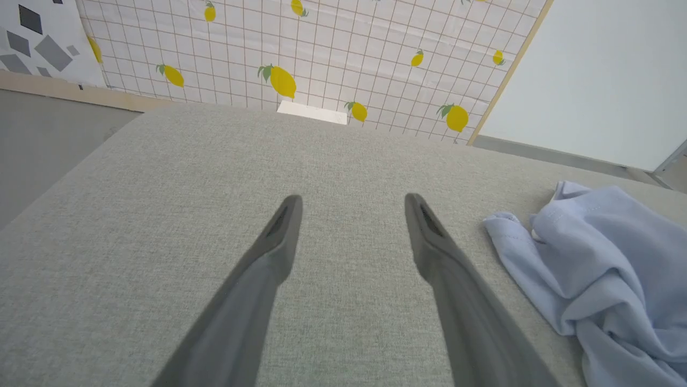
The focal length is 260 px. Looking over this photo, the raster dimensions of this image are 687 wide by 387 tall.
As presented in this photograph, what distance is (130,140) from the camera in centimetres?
26.8

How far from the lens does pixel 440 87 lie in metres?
0.775

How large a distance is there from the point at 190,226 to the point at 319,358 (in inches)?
5.06

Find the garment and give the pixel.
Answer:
(606, 280)

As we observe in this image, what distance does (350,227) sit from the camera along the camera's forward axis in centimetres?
21.8

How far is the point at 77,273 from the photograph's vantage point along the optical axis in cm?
15.6

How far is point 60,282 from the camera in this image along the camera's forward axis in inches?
5.91

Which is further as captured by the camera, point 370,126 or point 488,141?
point 488,141

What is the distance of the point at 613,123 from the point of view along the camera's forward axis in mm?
1021

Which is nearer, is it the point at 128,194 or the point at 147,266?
the point at 147,266

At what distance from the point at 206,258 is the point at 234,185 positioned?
74 millimetres

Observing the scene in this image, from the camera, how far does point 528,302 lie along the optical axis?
19.7cm

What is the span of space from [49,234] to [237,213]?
0.411 ft

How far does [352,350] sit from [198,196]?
0.164m

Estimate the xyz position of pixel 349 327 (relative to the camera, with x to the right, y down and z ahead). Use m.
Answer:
(0.004, 0.086, 0.160)

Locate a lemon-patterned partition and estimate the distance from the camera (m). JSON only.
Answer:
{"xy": [322, 49], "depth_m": 0.714}

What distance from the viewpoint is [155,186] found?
21.9 centimetres

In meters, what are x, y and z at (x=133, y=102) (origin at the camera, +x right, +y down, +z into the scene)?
(-0.653, -0.260, 0.815)
